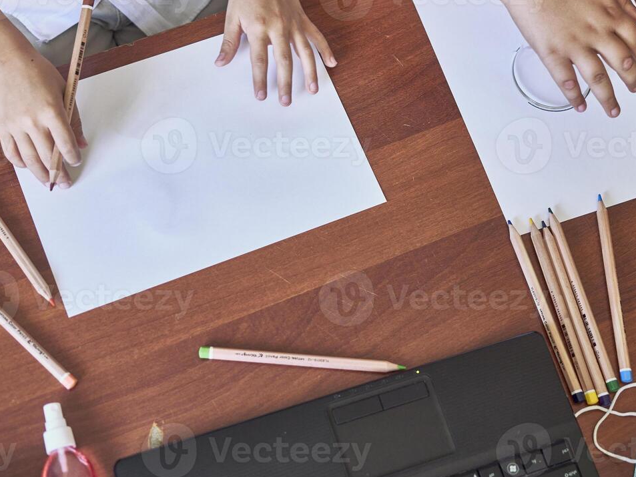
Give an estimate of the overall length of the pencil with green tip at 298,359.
Approximately 17.0 centimetres
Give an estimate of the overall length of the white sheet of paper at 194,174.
Approximately 28.6 centimetres
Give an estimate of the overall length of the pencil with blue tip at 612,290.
Approximately 16.3 centimetres
